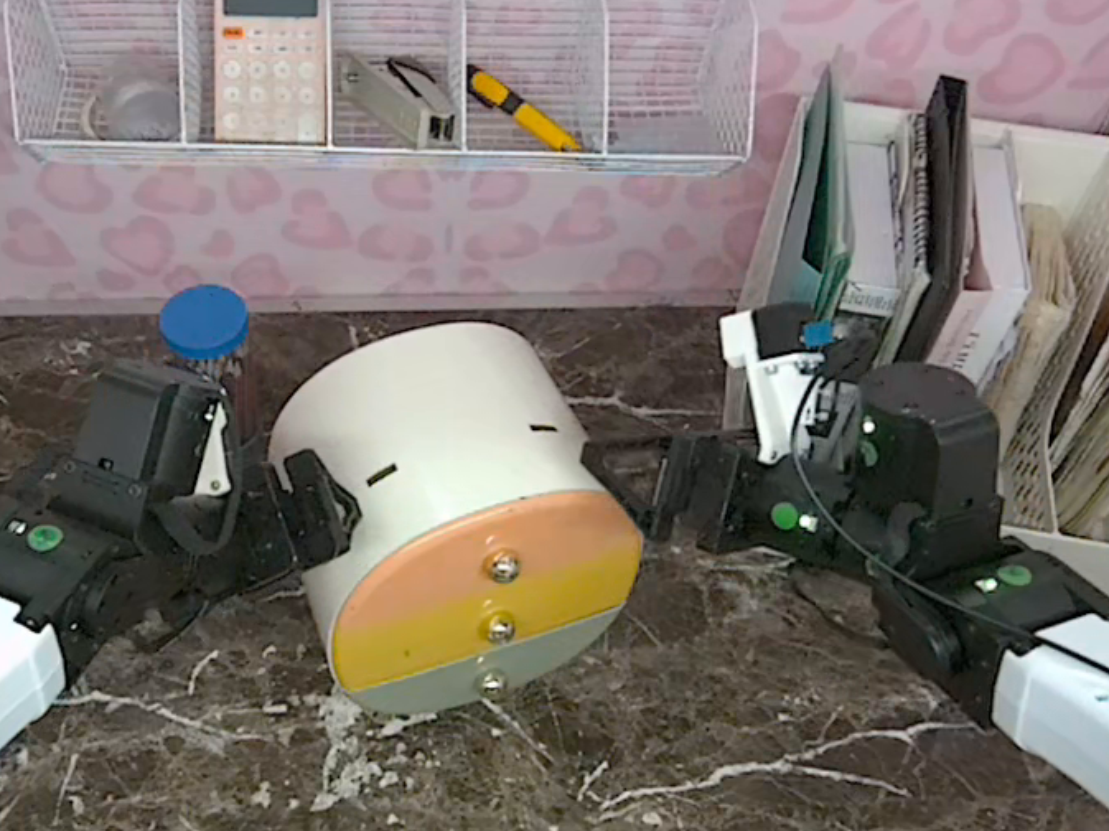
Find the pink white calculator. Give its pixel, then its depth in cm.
(267, 37), 96.6 cm
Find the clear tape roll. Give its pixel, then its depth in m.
(149, 111), 0.998 m
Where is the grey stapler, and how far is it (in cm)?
(393, 91), 102.2 cm
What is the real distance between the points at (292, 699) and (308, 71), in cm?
49.2
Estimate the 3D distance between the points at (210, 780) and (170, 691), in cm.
8.1
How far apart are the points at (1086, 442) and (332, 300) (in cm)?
68.3
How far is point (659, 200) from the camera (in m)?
1.182
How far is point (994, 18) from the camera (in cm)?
104.0
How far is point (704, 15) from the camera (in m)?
0.992
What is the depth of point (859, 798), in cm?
91.1
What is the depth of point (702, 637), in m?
0.998
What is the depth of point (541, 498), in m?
0.770
